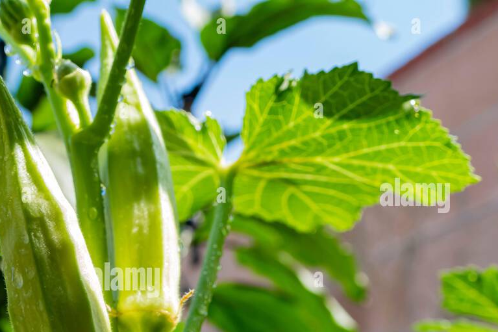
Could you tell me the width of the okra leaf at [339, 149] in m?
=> 0.083
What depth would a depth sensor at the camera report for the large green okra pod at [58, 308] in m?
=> 0.329
